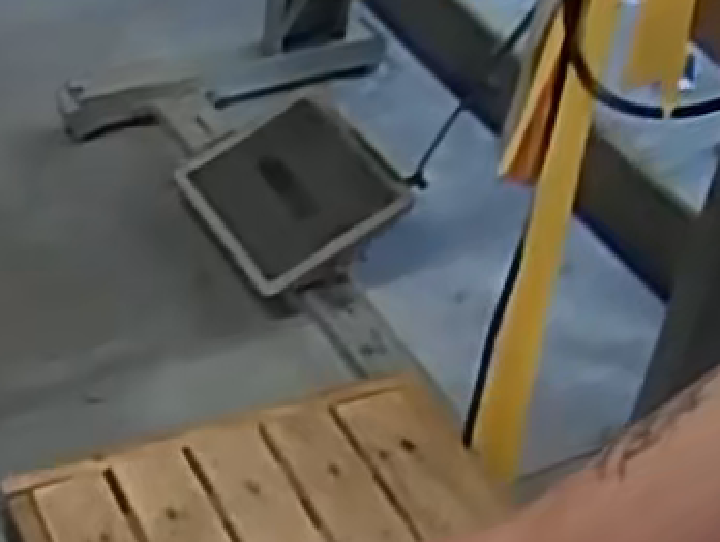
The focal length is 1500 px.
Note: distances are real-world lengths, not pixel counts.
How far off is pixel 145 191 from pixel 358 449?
3.314ft

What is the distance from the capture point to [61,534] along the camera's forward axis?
882 mm

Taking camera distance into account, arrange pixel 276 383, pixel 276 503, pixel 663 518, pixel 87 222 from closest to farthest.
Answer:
pixel 663 518 < pixel 276 503 < pixel 276 383 < pixel 87 222

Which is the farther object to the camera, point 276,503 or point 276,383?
point 276,383

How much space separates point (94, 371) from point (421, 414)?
677 mm

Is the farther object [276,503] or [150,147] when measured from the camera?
[150,147]

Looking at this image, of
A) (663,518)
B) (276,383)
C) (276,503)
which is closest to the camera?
(663,518)

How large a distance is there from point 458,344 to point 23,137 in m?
0.62

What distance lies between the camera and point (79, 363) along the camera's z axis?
1.59 m

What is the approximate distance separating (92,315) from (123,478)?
784 millimetres

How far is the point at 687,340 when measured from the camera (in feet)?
4.62

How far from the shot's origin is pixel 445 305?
69.61 inches

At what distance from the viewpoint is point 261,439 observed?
0.96 m

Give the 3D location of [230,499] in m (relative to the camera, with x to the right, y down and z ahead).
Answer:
(-0.080, 0.143, 0.926)

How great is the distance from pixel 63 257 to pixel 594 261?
2.039 feet

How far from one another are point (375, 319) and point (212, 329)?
0.19m

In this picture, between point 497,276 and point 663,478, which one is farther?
point 497,276

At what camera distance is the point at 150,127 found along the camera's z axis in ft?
6.42

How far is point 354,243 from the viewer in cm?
171.2

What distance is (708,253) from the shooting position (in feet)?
4.59

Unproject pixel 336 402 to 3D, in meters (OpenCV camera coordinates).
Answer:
(-0.016, 0.087, 0.995)

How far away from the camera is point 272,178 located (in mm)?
1705

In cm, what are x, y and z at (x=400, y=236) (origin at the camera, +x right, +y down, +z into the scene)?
(4.5, -3.9, 174.6)
